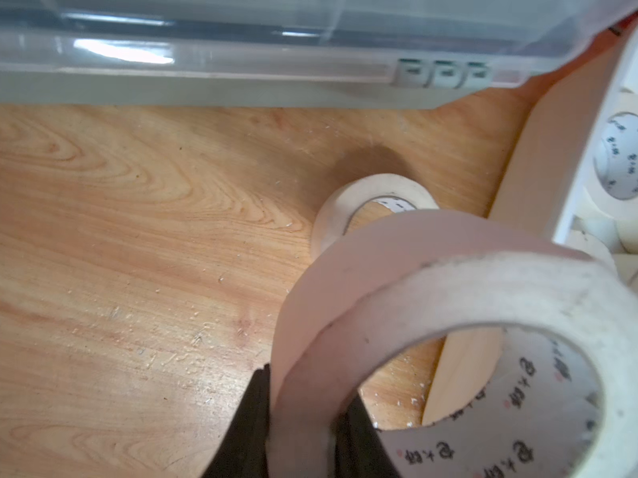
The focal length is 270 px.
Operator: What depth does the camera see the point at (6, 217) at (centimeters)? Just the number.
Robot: 18.2
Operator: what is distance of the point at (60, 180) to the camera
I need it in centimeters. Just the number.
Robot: 19.0
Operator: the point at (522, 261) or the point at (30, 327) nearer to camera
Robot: point at (522, 261)
